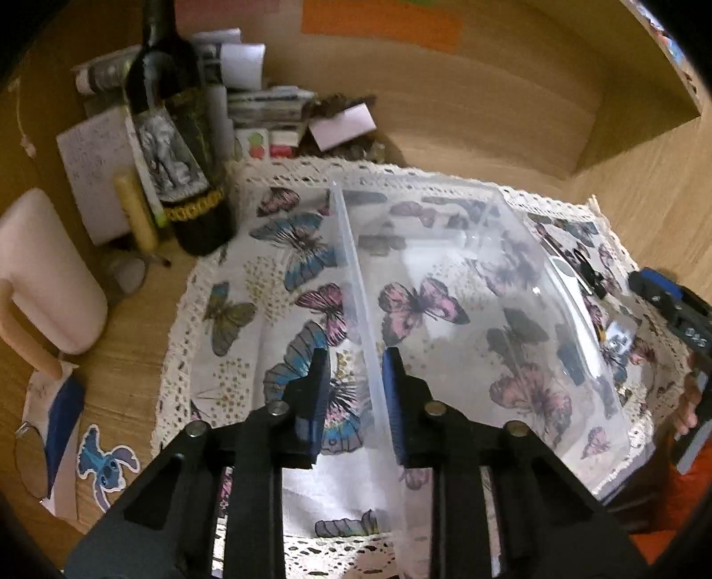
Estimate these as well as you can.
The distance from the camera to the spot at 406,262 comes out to 25.6cm.
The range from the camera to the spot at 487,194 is 22.9cm.
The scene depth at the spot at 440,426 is 7.0cm.
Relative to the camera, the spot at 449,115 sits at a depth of 33.0cm.
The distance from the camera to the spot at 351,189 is 21.1cm.
